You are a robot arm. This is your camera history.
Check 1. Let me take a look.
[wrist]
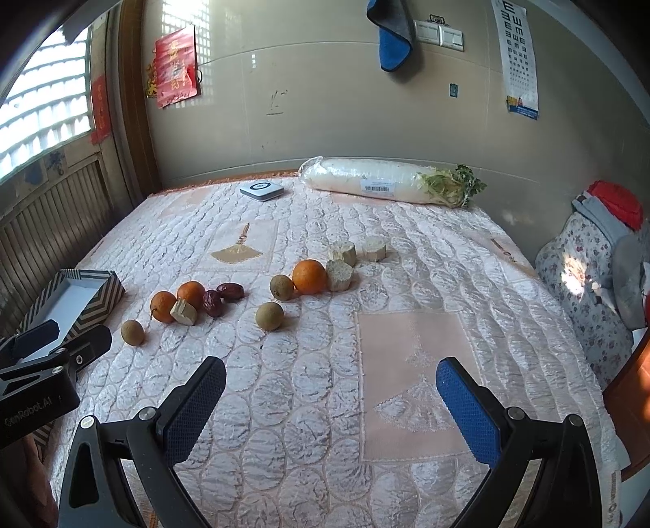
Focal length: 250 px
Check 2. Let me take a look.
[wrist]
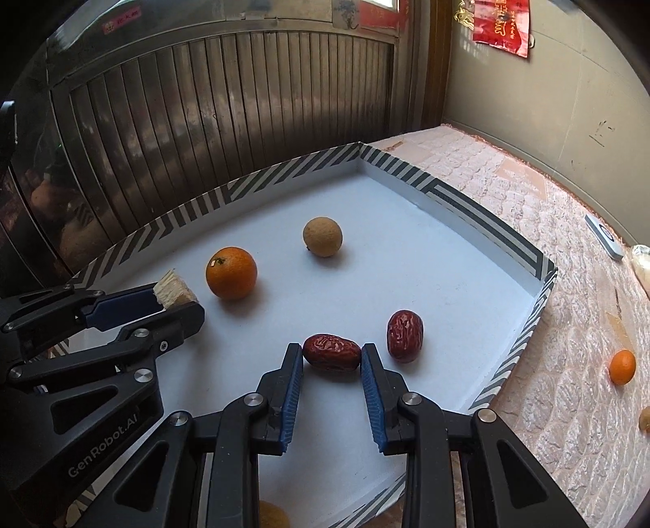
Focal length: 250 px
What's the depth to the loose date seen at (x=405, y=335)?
The depth is 0.12m.
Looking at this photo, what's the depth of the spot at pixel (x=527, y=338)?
It's roughly 0.09m from the lens.
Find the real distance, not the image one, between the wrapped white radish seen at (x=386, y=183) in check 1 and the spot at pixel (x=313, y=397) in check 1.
It's about 0.35m.
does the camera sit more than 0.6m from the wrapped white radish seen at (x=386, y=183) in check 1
no
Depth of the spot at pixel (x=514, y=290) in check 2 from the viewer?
About 0.15m.
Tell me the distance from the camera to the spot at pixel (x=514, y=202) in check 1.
Around 0.78m.
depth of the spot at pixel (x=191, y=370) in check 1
0.19m from the camera.
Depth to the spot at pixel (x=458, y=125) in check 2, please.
About 0.55m.
